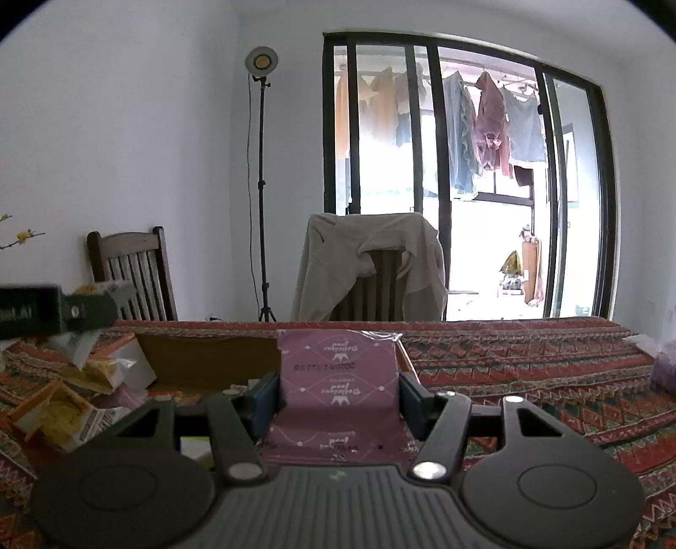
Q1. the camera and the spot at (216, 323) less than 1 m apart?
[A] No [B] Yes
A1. [B]

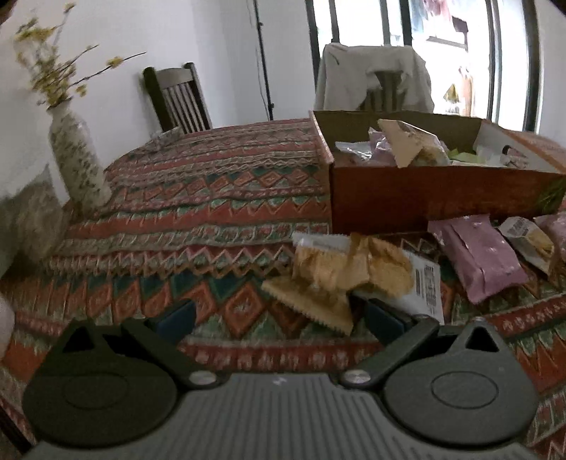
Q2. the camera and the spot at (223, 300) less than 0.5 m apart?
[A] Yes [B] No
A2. [A]

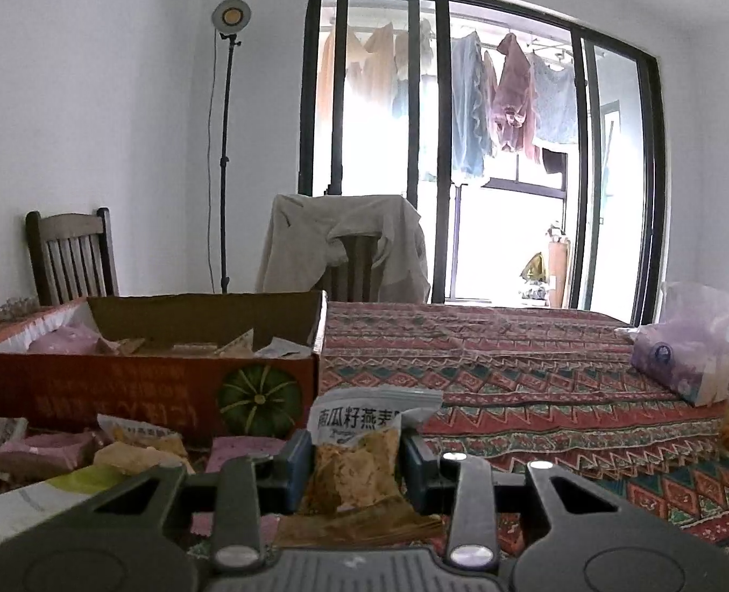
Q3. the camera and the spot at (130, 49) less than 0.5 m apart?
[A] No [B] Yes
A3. [A]

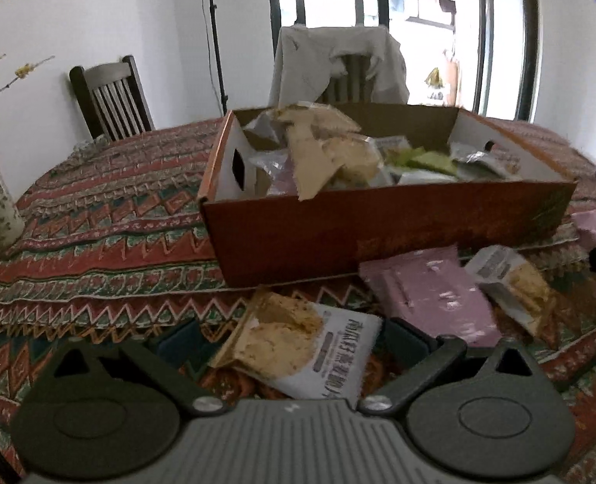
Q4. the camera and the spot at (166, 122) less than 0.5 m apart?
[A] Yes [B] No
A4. [B]

